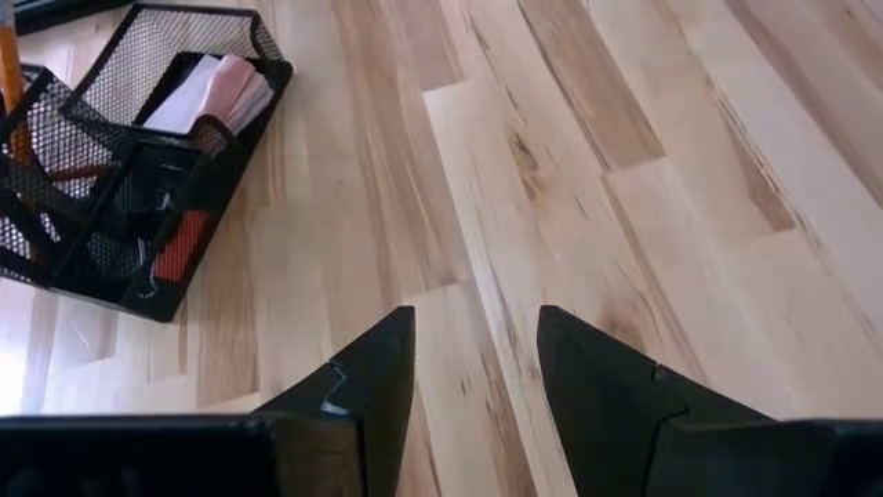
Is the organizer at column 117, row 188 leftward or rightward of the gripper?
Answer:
In the photo, the organizer at column 117, row 188 is found to the left of the gripper.
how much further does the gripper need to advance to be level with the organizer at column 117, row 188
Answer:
The along-axis distance from the fingertips to the organizer at column 117, row 188 works out to 18.4 cm.
